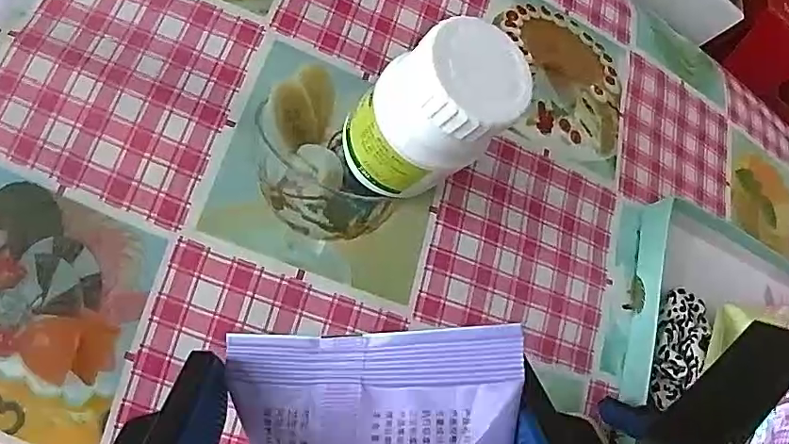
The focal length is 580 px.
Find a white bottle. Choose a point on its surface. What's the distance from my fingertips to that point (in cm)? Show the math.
Where the fingertips would meet: pixel (351, 368), depth ≈ 13.1 cm
White bottle: pixel (430, 116), depth ≈ 22.5 cm
Ahead = object depth - fingertip depth = 22.5 - 13.1 = 9.4 cm
Right of the fingertips ≈ 3.1 cm
Down from the fingertips ≈ -7.5 cm
Distance = √(ahead² + right² + down²) = √(9.4² + 3.1² + (-7.5)²) = 12.4 cm
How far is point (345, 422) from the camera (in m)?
0.109
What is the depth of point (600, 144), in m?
0.365
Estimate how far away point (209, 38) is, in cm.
29.5
